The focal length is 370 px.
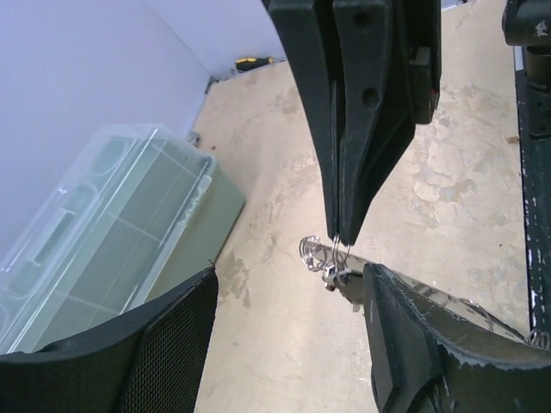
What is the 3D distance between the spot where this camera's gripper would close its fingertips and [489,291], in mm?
330

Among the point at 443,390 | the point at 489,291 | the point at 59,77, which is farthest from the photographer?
the point at 59,77

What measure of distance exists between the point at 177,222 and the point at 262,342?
0.212 m

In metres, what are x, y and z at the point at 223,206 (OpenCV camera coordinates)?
(-0.085, 0.001, 0.630)

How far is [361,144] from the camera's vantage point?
0.170 meters

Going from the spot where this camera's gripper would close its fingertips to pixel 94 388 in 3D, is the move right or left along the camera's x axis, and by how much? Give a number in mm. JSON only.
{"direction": "left", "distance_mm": 37}

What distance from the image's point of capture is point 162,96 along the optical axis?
0.921 metres

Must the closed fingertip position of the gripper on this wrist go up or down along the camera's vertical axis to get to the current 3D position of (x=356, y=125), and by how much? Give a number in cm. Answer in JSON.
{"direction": "up", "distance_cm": 6.3}

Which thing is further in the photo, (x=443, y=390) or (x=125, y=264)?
(x=125, y=264)

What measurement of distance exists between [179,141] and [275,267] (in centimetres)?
23.6

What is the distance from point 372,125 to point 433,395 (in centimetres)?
12.3

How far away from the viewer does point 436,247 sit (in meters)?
0.438

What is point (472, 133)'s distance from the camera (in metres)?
0.489

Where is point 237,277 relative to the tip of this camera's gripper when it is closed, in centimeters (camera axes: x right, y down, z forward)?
(-6.8, 8.8, 45.4)

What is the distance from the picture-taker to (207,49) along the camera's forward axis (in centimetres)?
99.1

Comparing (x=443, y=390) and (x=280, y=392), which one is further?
(x=280, y=392)

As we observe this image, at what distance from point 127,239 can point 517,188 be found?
50.5 centimetres

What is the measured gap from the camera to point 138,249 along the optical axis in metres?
0.531

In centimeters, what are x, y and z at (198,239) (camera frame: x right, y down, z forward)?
(-11.9, 5.2, 59.6)

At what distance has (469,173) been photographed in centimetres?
46.1

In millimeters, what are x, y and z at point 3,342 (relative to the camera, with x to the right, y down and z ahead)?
(-313, 157, 459)

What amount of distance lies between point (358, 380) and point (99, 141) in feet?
1.736

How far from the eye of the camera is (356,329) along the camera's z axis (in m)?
0.443

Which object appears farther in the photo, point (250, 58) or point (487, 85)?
point (250, 58)

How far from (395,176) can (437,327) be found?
18.36 inches

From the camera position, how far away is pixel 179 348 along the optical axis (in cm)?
10.1

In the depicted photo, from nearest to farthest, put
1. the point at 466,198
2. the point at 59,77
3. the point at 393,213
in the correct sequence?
the point at 466,198
the point at 393,213
the point at 59,77
